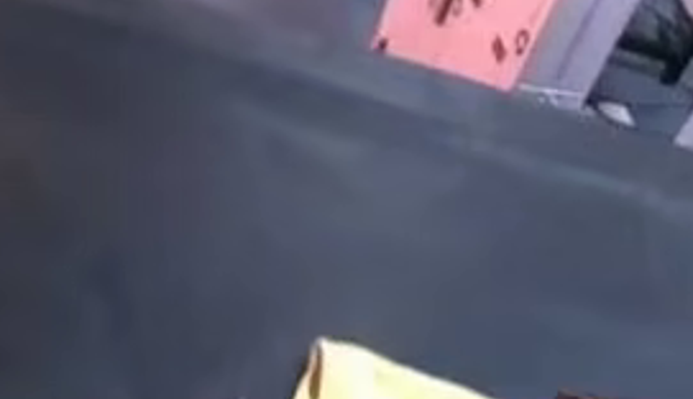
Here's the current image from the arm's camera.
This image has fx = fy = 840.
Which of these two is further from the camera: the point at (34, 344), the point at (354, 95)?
The point at (354, 95)
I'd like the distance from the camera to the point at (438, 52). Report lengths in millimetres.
~1521 mm
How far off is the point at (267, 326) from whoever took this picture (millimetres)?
~288 mm
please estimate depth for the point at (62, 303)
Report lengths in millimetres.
~269 mm
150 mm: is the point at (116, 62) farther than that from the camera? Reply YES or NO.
YES
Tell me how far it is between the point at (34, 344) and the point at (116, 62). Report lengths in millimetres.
~149 mm
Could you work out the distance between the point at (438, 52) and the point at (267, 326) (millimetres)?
~1286 mm
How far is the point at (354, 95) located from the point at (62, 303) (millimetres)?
~181 mm
